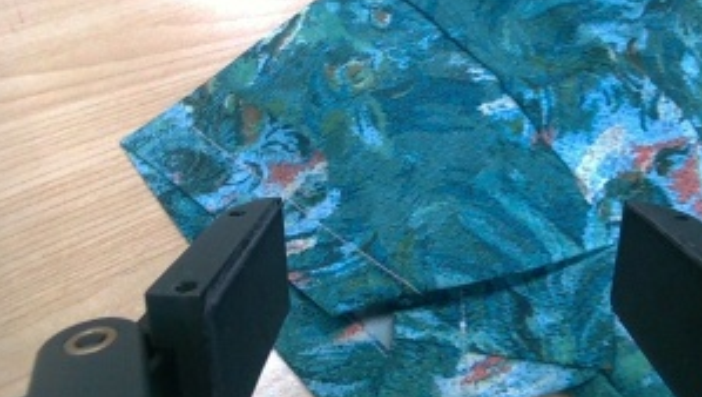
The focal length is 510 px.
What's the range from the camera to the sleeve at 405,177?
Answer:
6.4 inches
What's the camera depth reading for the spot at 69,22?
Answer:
8.2 inches
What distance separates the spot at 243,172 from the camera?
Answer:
6.7 inches
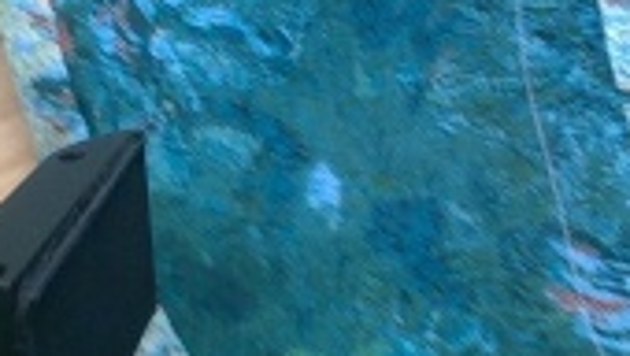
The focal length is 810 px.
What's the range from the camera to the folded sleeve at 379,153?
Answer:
5.6 inches
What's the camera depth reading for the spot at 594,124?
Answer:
5.9 inches
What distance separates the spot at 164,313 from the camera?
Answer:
4.9 inches
